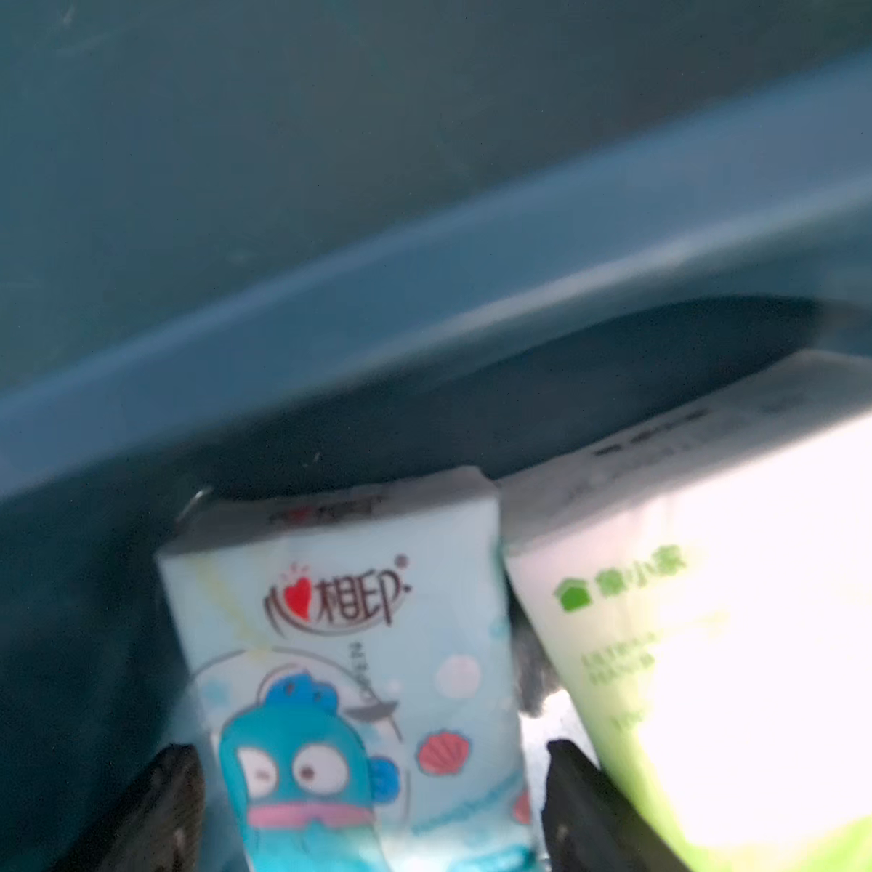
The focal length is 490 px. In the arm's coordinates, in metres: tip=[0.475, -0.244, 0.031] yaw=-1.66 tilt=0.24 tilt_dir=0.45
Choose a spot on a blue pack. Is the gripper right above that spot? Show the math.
Blue pack: at (341, 640)
Where the gripper would land: (373, 746)
Error right in the image ~ -0.004 m
Error up in the image ~ 0.025 m
Image right, in the arm's axes = (cos(yaw), sin(yaw)) = (cos(-1.66), sin(-1.66)) = (-0.089, -0.996)
Image up, in the arm's axes = (-sin(yaw), cos(yaw)) = (0.996, -0.089)
Move = error right * image right + error up * image up = -0.004 * (-0.089, -0.996) + 0.025 * (0.996, -0.089) = (0.025, 0.002) m
Target = tip + move = (0.475, -0.244) + (0.025, 0.002) = (0.500, -0.242) m
Distance to move = sqrt(0.025**2 + 0.002**2) = 0.025 m
Lined up (within 0.02 m)? 0.025 >= 0.02, so no
